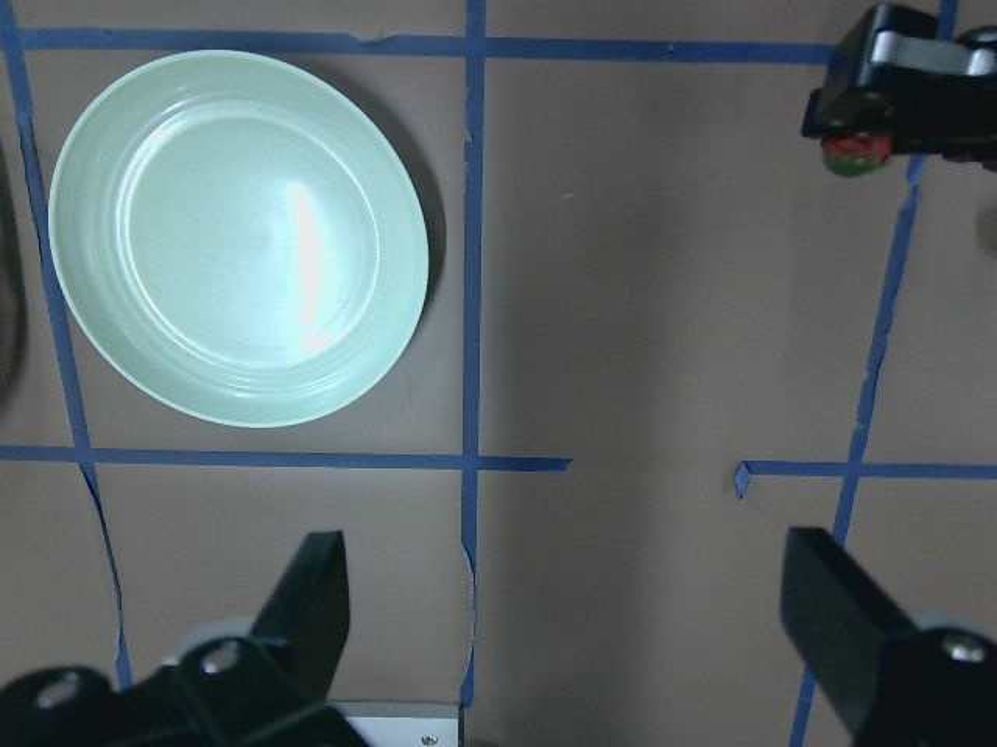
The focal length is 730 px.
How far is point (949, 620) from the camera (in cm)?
49.3
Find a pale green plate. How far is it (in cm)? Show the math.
Pixel: (237, 224)
Edge pixels: (52, 238), (426, 238)
Span in pixels = 426 - 52 = 374 px
Physical span ≈ 19.8 cm
Depth = focal length · physical span / span in pixels = 730 · 19.8 / 374 = 38.6 cm
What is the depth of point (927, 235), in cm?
40.6
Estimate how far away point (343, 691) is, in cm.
51.4
